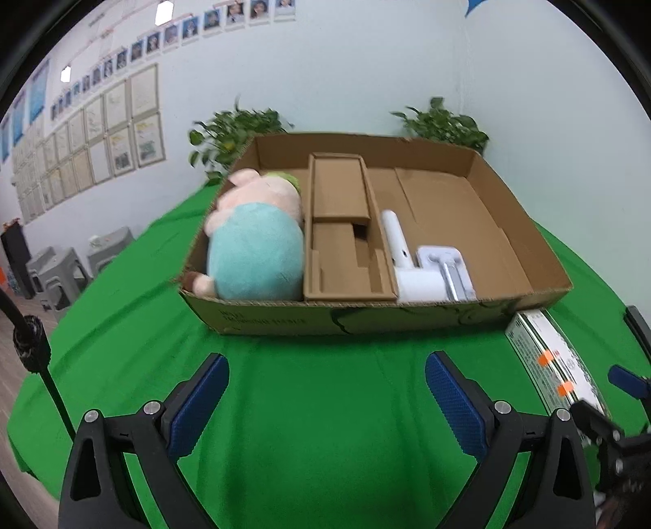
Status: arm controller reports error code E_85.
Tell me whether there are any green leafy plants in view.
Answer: Yes, there are.
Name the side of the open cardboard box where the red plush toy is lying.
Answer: The left side, but the plush is blue and pink, not red.
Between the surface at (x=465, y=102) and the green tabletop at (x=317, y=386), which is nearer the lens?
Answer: green tabletop at (x=317, y=386)
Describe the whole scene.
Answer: An open cardboard box sits on a table covered with a green cloth, holding a plush toy, a cardboard insert and some white items. Black gripper jaws with blue pads reach in from the bottom, and a smaller box with orange stickers lies to the right. Behind the table are leafy plants and a white wall hung with framed certificates and rows of portraits.
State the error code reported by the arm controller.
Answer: The arm controller reports error code E_85.
